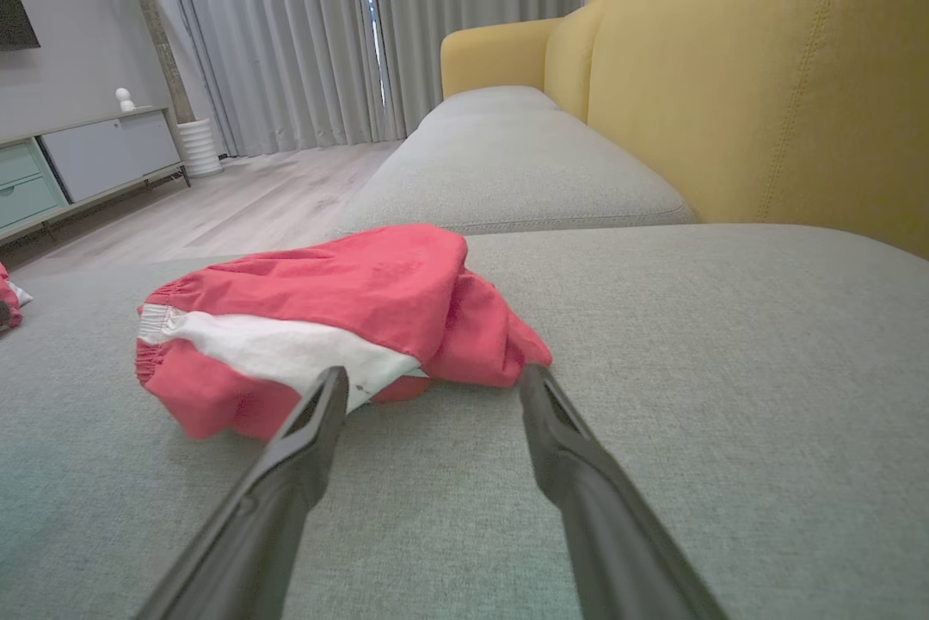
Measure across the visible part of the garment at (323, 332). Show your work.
Actual size ≈ 18.8 cm
Edge pixels: (137, 373), (500, 294)
Apparent size = √((500 - 137)² + (373 - 294)²) = 371 px
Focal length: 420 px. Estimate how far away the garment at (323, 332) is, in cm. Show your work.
Depth = focal length · actual size / apparent size = 420 · 18.8 / 371 = 21.3 cm
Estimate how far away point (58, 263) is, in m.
1.81
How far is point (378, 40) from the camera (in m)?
3.19
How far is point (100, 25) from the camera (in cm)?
250.1
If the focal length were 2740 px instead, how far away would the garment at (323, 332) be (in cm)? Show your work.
Depth = focal length · actual size / apparent size = 2740 · 18.8 / 371 = 138.8 cm
